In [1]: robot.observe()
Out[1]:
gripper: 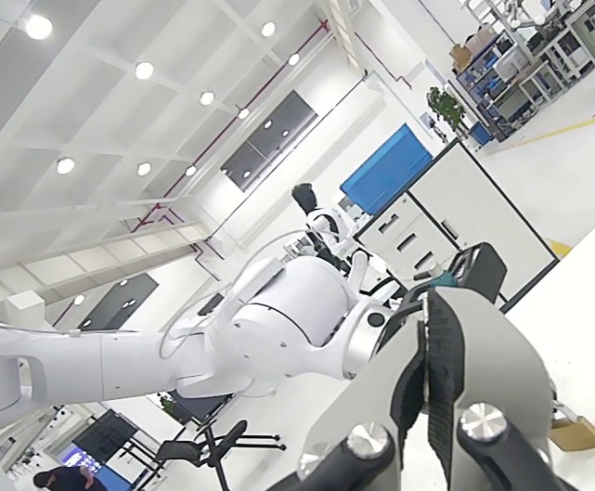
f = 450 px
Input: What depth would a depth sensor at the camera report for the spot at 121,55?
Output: Around 4.88 metres.
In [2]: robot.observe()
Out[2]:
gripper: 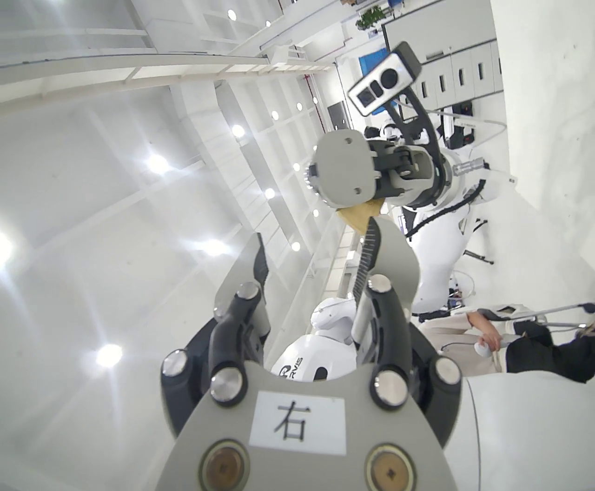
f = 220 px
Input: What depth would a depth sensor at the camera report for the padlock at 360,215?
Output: 0.19 metres, roughly.
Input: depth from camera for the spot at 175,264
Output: The depth is 3.41 metres.
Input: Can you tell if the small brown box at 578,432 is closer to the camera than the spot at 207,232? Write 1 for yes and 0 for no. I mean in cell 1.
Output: 1
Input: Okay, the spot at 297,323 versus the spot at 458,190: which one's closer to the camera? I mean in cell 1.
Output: The spot at 297,323, it seems.
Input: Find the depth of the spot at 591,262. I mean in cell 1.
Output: Depth: 0.54 metres.
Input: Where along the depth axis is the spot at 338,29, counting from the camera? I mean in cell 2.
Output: Around 4.96 metres.
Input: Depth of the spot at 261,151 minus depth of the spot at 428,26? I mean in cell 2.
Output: It's 3.34 metres deeper.
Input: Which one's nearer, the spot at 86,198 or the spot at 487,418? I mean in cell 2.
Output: The spot at 487,418, by the look of it.
